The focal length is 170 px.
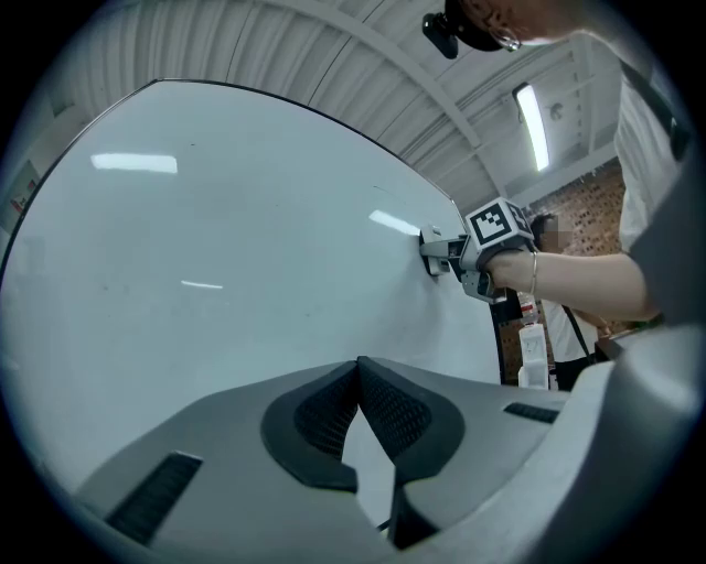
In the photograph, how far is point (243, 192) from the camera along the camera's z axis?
166mm

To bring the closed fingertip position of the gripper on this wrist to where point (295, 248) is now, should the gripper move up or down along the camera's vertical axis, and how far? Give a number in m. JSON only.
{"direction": "up", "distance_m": 0.091}

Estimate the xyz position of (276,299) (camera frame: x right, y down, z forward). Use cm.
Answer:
(-7.8, 1.9, 15.6)

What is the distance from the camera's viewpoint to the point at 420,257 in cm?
33.1

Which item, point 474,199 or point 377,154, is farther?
point 474,199

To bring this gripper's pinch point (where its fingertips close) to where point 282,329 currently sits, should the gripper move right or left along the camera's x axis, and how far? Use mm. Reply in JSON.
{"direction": "left", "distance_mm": 77}

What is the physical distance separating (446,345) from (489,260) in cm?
17.8

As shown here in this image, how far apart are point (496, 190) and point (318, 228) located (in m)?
3.003

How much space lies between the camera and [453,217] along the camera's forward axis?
60.1cm

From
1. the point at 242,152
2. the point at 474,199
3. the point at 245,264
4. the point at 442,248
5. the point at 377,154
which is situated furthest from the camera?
the point at 474,199

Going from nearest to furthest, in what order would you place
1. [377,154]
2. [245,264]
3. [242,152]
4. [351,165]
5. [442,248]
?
[245,264], [242,152], [442,248], [351,165], [377,154]

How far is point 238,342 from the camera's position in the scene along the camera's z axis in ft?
0.410

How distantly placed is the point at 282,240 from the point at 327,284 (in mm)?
72

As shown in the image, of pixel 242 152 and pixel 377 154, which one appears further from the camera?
pixel 377 154

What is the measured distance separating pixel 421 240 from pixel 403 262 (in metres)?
0.095

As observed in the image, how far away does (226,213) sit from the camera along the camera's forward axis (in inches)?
5.87

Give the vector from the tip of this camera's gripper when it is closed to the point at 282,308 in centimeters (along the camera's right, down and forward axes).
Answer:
(-7.9, -2.5, 4.7)

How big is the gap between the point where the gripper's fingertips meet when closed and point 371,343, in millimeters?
95

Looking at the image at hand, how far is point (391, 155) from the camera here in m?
0.459

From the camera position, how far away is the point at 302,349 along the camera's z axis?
6.08 inches

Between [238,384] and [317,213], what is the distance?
0.714 ft

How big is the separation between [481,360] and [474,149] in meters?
1.996

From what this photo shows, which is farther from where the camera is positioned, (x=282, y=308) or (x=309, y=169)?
(x=309, y=169)

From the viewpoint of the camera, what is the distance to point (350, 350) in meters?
0.182

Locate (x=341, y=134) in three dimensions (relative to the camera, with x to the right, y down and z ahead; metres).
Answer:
(-0.034, -0.368, 0.340)

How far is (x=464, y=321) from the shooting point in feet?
1.202

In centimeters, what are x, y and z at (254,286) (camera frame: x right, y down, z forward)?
(-9.7, 0.6, 14.7)
